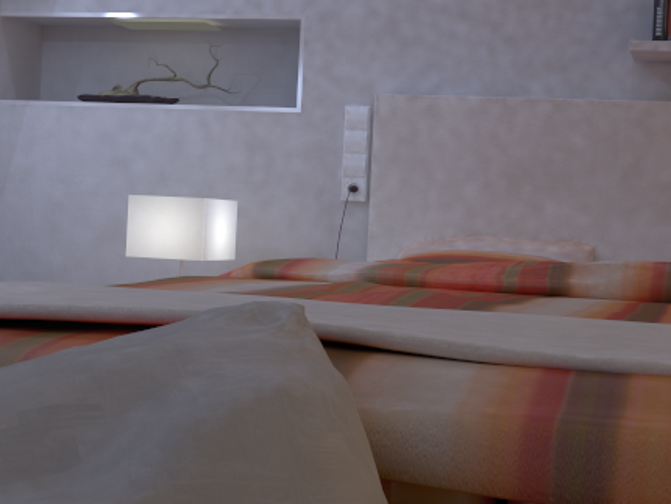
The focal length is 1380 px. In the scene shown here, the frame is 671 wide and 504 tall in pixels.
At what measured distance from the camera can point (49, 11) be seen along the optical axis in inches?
174

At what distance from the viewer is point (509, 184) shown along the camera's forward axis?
394 cm

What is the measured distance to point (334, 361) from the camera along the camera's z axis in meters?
1.24

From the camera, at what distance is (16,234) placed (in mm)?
4458

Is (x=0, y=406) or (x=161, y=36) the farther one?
(x=161, y=36)

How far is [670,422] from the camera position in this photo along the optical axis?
110cm

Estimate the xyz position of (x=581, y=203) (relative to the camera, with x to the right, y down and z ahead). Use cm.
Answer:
(69, -14, 389)

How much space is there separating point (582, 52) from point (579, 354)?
2.89 metres

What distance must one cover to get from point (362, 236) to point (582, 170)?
2.29 feet

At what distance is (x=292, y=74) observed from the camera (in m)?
4.53

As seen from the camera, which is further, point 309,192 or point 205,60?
point 205,60

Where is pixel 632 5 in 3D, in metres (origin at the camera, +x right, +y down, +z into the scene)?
(0.86, -0.71, 3.94)

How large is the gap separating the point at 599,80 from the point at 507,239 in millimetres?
540

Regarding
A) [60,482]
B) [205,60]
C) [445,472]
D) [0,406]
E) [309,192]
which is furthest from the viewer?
[205,60]

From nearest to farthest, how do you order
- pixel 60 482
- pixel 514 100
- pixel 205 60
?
1. pixel 60 482
2. pixel 514 100
3. pixel 205 60

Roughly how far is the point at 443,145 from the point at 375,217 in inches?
11.4

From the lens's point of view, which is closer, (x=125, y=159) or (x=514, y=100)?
(x=514, y=100)

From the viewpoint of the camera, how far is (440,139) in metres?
3.99

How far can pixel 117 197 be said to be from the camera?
4365 millimetres

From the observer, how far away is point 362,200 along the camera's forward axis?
4.14 metres

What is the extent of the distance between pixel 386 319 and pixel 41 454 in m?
0.57

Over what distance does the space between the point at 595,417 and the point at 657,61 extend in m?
2.99

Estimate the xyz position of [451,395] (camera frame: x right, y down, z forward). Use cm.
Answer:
(10, 12, 115)
